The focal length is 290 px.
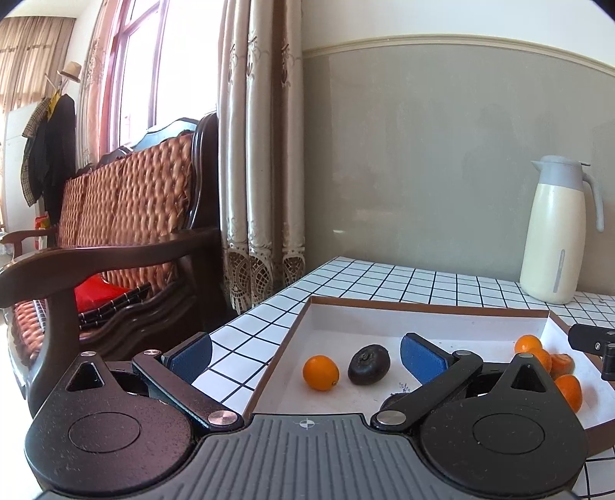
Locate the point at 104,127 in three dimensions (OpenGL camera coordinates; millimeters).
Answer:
(-1291, 879, -1328)

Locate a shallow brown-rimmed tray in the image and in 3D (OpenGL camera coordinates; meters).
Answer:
(421, 309), at (0.135, -0.051, -0.320)

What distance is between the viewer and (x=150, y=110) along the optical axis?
1.116m

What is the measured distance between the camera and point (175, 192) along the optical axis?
0.725 meters

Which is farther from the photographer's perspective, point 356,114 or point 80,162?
point 80,162

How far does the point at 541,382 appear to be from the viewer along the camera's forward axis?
6.3cm

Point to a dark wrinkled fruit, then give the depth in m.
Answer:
[369,365], 0.248 m

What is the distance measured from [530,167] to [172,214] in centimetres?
89.8

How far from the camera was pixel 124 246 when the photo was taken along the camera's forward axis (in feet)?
1.599

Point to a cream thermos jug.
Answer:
(555, 230)

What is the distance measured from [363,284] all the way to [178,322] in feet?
1.530

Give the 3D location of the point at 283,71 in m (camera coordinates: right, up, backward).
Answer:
(-0.059, 0.470, -0.578)

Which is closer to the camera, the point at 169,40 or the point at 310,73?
the point at 310,73

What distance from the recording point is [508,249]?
20.70 inches

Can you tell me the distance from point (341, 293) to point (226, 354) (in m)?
0.238

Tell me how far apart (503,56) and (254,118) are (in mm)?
612

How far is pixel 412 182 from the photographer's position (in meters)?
0.601

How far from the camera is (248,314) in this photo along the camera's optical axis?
399mm

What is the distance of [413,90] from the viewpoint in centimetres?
54.0

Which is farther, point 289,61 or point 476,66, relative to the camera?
point 289,61
